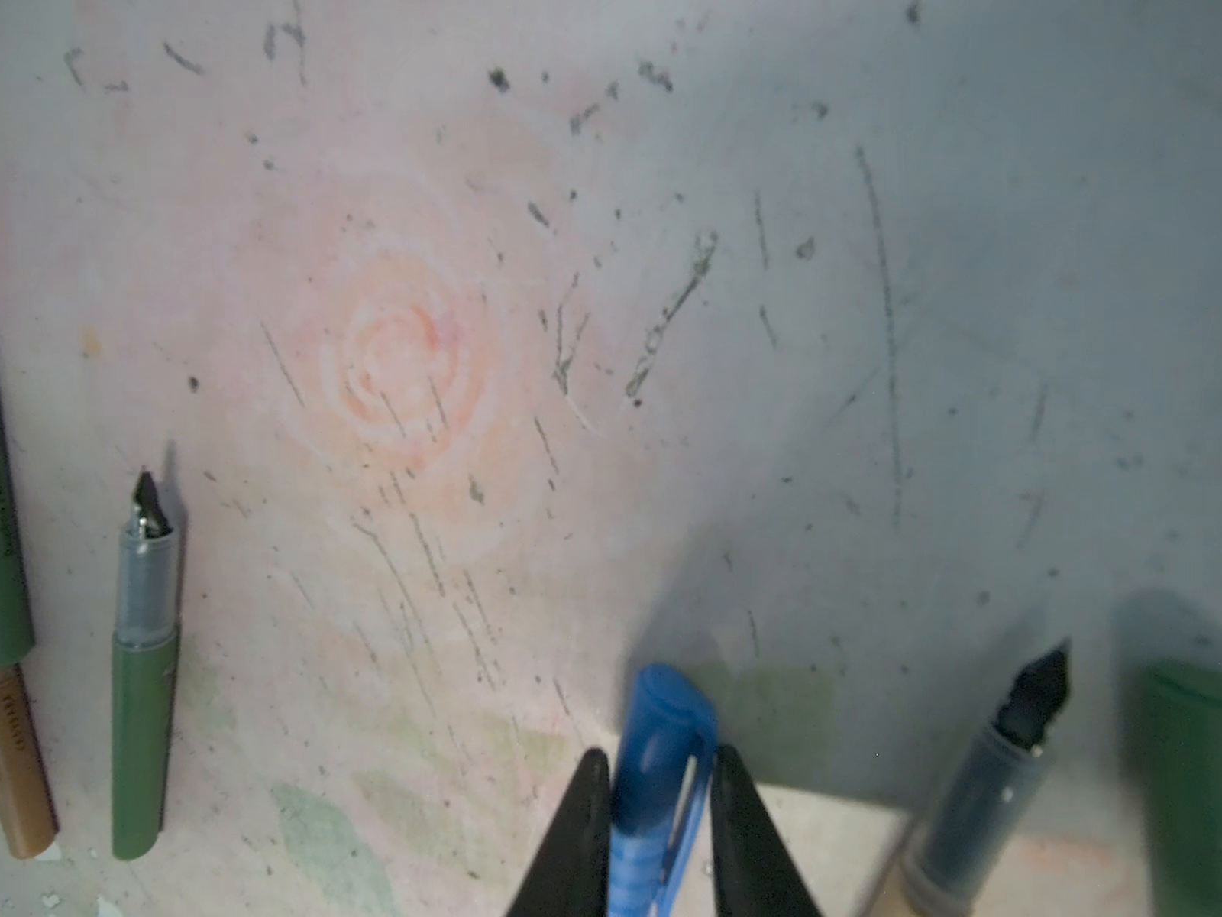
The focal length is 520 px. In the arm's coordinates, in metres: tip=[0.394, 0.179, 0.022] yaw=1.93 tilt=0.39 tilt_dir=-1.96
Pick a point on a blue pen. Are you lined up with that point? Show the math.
Blue pen: at (667, 737)
Going straight down, the gripper lands at: (650, 770)
Error right in the picture ≈ 0.004 m
Error up in the picture ≈ 0.008 m
Picture right, in the arm's axes = (cos(yaw), sin(yaw)) = (cos(1.93), sin(1.93)) = (-0.352, 0.936)
Picture up, in the arm's axes = (-sin(yaw), cos(yaw)) = (-0.936, -0.352)
Move = error right · picture right + error up · picture up = 0.004 · (-0.352, 0.936) + 0.008 · (-0.936, -0.352) = (-0.009, 0.001) m
Goal = tip + move = (0.394, 0.179) + (-0.009, 0.001) = (0.385, 0.180) m
Length of the move = √((-0.009)² + 0.001²) = 0.009 m
Lined up (within 0.02 m)? 0.009 < 0.02, so yes
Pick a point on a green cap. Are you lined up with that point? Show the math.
Green cap: at (1217, 730)
Going straight down, the gripper lands at: (650, 770)
Error right in the picture ≈ 0.077 m
Error up in the picture ≈ 0.026 m
Picture right, in the arm's axes = (cos(yaw), sin(yaw)) = (cos(1.93), sin(1.93)) = (-0.352, 0.936)
Picture up, in the arm's axes = (-sin(yaw), cos(yaw)) = (-0.936, -0.352)
Move = error right · picture right + error up · picture up = 0.077 · (-0.352, 0.936) + 0.026 · (-0.936, -0.352) = (-0.051, 0.063) m
Goal = tip + move = (0.394, 0.179) + (-0.051, 0.063) = (0.343, 0.242) m
Length of the move = √((-0.051)² + 0.063²) = 0.081 m
Lined up (within 0.02 m)? 0.081 ≥ 0.02, so no
